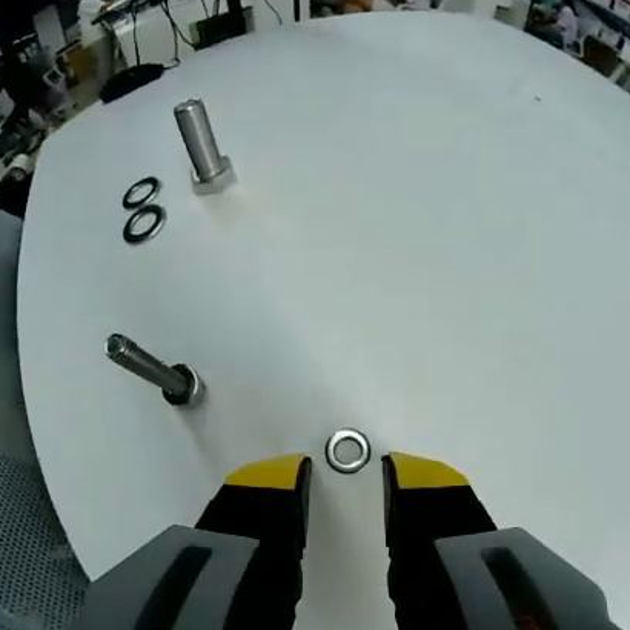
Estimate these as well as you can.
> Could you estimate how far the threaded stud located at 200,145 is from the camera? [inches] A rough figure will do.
7 in.
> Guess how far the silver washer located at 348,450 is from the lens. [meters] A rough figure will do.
0.13 m.
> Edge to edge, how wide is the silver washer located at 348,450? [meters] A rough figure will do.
0.02 m.
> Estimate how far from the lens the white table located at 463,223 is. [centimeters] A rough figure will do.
18 cm.
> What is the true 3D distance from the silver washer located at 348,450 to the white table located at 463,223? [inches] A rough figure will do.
6 in.
